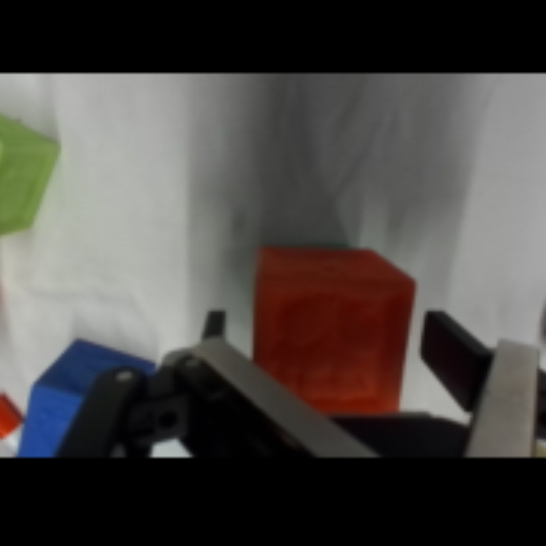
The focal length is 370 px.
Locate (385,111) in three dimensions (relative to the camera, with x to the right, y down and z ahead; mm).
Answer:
(61, -88, 203)

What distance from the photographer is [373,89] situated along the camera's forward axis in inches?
7.88

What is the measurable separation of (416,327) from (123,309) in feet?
0.605

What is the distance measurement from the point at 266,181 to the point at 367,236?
0.067m

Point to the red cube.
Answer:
[334,324]

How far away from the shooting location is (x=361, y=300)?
14.0cm

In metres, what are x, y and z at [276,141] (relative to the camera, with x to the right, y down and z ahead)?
(0.001, -0.073, 0.204)

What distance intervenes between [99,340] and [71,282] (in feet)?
0.134

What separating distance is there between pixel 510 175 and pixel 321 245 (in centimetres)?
11.2

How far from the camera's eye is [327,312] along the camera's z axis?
13.9 cm

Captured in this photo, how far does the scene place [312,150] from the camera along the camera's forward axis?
0.207 meters

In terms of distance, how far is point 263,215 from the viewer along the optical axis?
0.705 ft

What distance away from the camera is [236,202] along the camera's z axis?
0.212 meters

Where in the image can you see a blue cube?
(74, 395)

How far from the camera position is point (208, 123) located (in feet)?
0.657

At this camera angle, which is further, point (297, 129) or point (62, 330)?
point (62, 330)

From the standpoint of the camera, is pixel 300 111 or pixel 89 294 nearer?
pixel 300 111

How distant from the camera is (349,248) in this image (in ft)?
0.727

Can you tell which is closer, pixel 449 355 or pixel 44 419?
pixel 449 355
